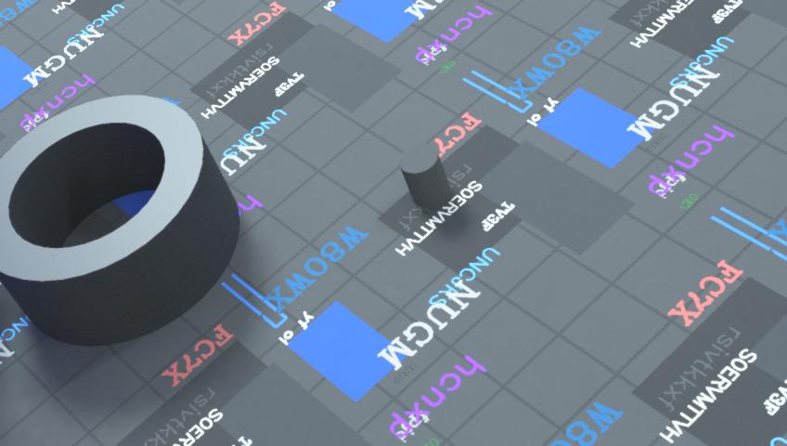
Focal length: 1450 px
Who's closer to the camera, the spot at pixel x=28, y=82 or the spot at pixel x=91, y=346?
the spot at pixel x=91, y=346
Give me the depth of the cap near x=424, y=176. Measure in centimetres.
63.7 centimetres
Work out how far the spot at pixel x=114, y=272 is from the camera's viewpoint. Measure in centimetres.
61.8 centimetres
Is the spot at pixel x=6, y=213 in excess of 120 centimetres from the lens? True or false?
false
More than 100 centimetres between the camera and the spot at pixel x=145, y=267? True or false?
false
